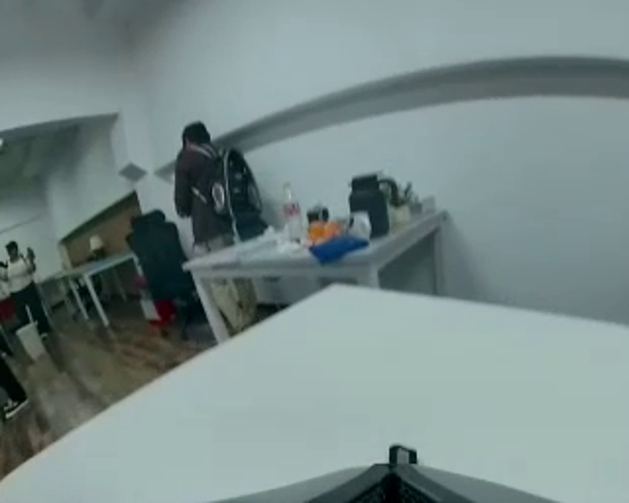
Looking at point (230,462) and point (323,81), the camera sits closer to point (230,462).
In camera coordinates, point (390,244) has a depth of 1.009 m.
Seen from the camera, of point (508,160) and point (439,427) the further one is point (508,160).
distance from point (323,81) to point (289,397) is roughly 1.978 m
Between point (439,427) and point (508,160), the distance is 1.585 m.
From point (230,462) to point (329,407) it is 0.103 m.
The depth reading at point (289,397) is 0.288 m.
